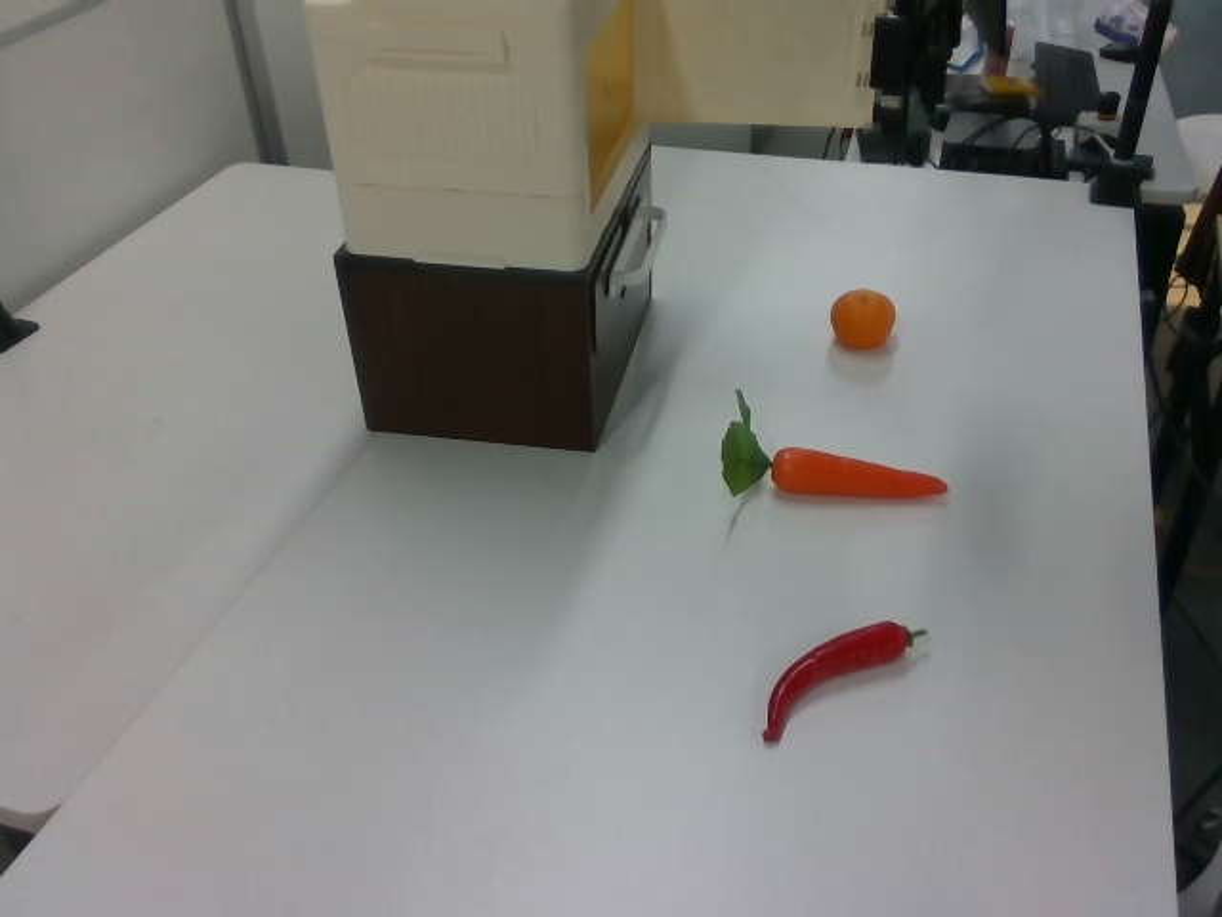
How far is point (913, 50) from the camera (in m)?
1.014
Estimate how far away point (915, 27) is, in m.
0.991
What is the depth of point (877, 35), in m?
0.980
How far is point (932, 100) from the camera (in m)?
1.099
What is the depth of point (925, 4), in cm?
99.5
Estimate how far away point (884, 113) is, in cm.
102.6
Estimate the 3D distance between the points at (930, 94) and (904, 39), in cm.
13.6
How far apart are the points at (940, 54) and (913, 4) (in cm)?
10.4
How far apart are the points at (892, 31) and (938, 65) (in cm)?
12.7
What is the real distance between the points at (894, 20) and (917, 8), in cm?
3.2
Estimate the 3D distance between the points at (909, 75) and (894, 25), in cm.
5.1
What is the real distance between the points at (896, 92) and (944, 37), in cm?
8.9
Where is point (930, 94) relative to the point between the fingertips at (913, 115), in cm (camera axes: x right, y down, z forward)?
2.3, -2.7, 2.6
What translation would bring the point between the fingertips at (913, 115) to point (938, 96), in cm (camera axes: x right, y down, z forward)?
2.9, -2.5, 2.3
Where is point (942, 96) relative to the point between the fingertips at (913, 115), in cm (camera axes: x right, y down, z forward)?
3.2, -2.4, 2.1
